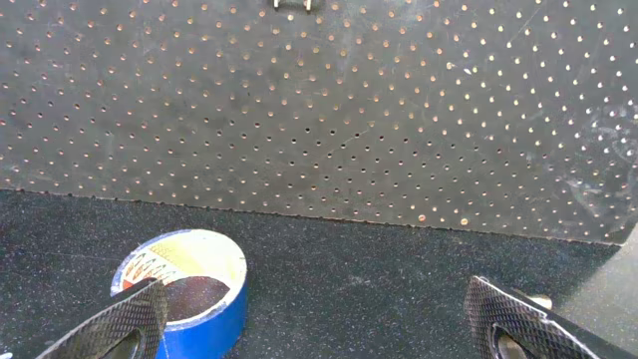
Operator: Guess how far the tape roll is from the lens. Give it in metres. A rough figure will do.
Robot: 0.28
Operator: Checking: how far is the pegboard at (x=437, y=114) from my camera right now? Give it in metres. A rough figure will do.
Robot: 0.33
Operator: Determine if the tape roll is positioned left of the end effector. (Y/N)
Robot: Y
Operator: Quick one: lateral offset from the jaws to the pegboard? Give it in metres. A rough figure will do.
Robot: right: 0.12
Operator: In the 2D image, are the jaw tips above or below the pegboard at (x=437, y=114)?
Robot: below
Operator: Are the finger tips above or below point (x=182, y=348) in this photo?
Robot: above
